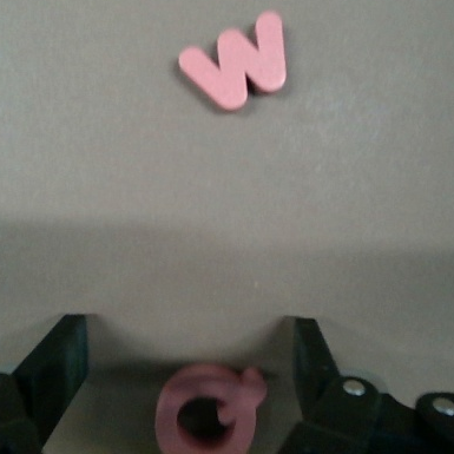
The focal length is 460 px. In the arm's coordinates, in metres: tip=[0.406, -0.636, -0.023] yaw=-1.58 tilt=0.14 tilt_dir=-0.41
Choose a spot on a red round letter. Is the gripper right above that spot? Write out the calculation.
Red round letter: at (210, 414)
Going straight down, the gripper lands at: (190, 348)
Offset right in the picture ≈ 0.006 m
Offset up in the picture ≈ -0.012 m
Picture right, in the arm's axes = (cos(yaw), sin(yaw)) = (cos(-1.58), sin(-1.58)) = (-0.009, -1.000)
Picture up, in the arm's axes = (-sin(yaw), cos(yaw)) = (1.000, -0.009)
Move = offset right × picture right + offset up × picture up = 0.006 × (-0.009, -1.000) + (-0.012) × (1.000, -0.009) = (-0.012, -0.006) m
Goal = tip + move = (0.406, -0.636) + (-0.012, -0.006) = (0.394, -0.642) m
Distance to move = √((-0.012)² + (-0.006)²) = 0.013 m
Lined up (within 0.02 m)? 0.013 < 0.02, so yes
